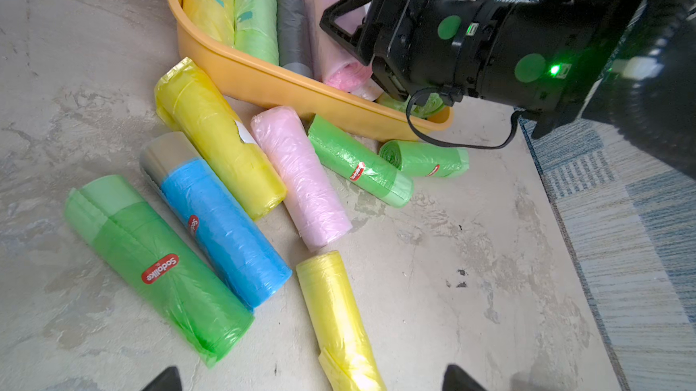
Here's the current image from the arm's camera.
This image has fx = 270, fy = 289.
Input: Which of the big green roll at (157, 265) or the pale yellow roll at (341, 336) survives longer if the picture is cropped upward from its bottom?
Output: The big green roll.
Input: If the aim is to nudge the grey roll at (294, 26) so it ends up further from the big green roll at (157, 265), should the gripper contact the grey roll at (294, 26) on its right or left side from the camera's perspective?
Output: Left.
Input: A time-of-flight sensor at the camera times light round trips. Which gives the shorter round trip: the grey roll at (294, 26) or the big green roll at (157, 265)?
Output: The big green roll.
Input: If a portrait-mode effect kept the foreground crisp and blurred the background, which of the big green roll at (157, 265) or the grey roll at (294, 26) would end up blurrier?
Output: The grey roll.
